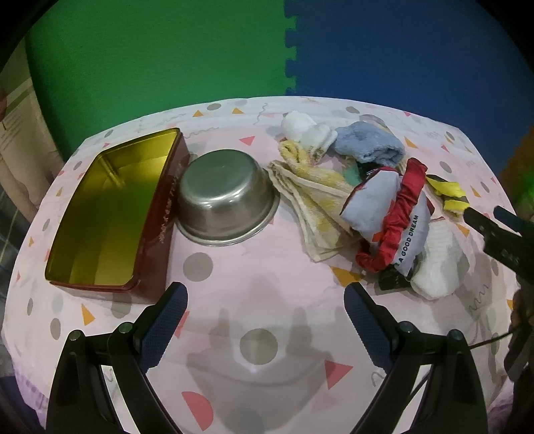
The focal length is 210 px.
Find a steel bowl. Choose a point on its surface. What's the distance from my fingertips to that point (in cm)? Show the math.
Where the fingertips would meet: at (265, 280), depth ≈ 13.1 cm
Steel bowl: at (227, 198), depth ≈ 19.2 cm
Forward = object depth − fingertip depth = 19.2 − 13.1 = 6.1 cm
Right of the fingertips ≈ -3.6 cm
Down from the fingertips ≈ -6.2 cm
Straight-line distance = √(forward² + right² + down²) = √(6.1² + (-3.6)² + (-6.2)²) = 9.4 cm
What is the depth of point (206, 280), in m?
0.188
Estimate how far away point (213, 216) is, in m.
0.196
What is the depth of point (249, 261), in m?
0.197
